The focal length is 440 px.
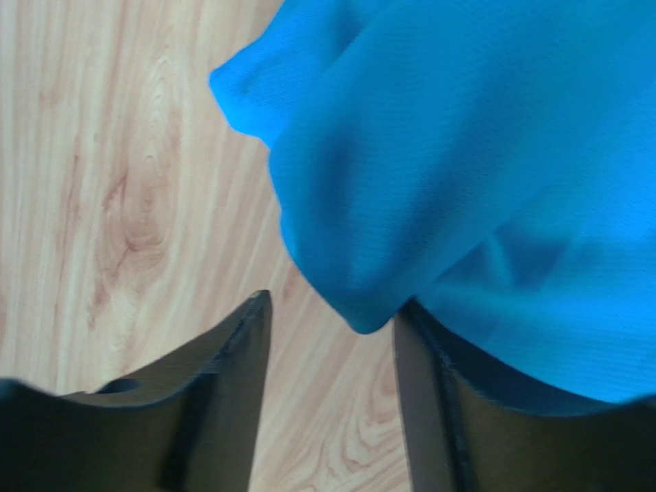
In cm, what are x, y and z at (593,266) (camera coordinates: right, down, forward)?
(8.5, 0.6, 13.9)

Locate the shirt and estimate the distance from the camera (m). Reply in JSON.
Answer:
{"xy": [529, 184], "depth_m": 0.134}

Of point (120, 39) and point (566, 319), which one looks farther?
point (120, 39)

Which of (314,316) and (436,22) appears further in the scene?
(314,316)

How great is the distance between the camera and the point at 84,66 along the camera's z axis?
0.253 meters

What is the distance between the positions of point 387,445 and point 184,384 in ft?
0.555

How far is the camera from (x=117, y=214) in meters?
0.272

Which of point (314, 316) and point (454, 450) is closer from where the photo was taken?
point (454, 450)

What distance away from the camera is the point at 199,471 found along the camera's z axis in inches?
2.77

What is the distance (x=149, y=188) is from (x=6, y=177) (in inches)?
5.92

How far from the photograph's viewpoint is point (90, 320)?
0.316 metres

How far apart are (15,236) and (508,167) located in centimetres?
35.7

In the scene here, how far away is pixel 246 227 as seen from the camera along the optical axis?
0.224 m

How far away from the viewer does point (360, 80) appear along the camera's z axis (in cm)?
11.8

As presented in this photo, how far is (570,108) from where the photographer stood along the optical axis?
12.2cm

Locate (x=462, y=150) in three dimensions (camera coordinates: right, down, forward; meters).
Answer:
(0.037, -0.026, 0.121)

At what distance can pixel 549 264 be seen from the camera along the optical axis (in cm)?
14.6

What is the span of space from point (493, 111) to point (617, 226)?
2.21 inches
